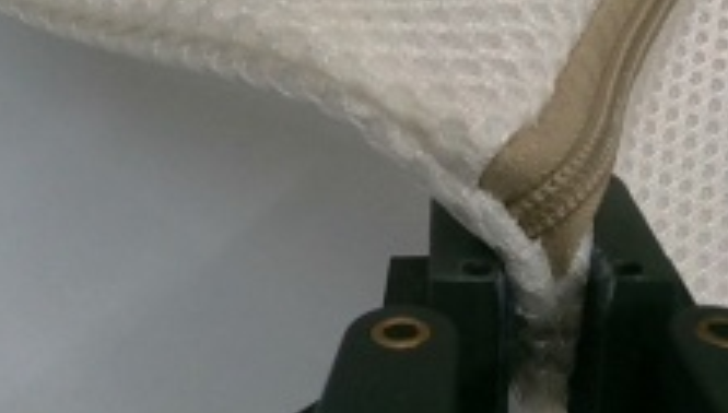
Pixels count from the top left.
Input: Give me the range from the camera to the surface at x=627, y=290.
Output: Approximately 2.9 in
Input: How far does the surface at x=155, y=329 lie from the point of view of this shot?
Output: Approximately 4.8 in
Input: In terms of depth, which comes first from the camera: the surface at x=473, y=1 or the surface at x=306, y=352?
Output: The surface at x=473, y=1
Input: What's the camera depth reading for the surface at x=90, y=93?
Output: Approximately 5.6 in
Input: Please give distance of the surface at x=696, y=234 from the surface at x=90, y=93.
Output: Approximately 4.6 in
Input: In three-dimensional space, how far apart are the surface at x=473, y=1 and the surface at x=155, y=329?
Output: Approximately 3.0 in
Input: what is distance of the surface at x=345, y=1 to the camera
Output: Approximately 3.3 in
